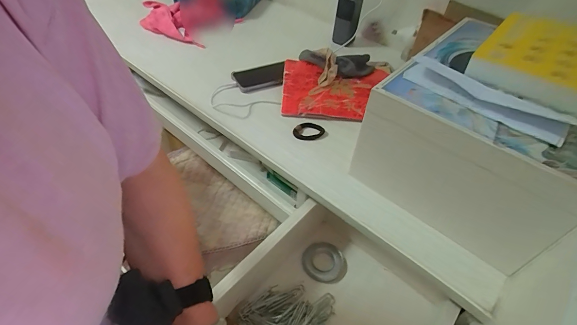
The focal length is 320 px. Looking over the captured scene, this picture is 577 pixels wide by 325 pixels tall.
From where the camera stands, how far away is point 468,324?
1.570 feet

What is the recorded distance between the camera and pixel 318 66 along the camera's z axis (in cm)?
73.9

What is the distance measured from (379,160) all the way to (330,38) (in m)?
0.561

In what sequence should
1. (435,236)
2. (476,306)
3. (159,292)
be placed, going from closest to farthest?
(159,292), (476,306), (435,236)

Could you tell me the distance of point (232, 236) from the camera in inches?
35.49

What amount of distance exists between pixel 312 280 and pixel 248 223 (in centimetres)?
36.0

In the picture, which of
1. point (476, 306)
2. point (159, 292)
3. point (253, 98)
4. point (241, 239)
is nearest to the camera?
point (159, 292)

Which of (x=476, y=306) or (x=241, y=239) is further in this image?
(x=241, y=239)

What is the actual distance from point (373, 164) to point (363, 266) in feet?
0.733

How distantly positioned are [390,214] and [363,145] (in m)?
0.120

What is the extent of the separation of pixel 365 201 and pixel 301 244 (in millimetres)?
184

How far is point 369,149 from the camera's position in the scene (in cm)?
51.6

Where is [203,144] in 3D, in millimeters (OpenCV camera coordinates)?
(-210, -45, 775)

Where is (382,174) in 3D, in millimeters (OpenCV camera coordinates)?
(158, 21, 531)

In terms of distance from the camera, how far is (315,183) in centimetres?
56.0

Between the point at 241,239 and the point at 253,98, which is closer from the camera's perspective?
the point at 253,98

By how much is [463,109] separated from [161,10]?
2.777ft

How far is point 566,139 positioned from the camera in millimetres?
381

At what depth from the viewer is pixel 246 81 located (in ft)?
2.523

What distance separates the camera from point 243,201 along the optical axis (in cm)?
100.1

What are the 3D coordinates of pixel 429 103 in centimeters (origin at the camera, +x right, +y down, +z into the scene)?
(19.1, -8.0, 42.9)

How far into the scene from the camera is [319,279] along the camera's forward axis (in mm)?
600

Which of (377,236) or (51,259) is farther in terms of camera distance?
(377,236)
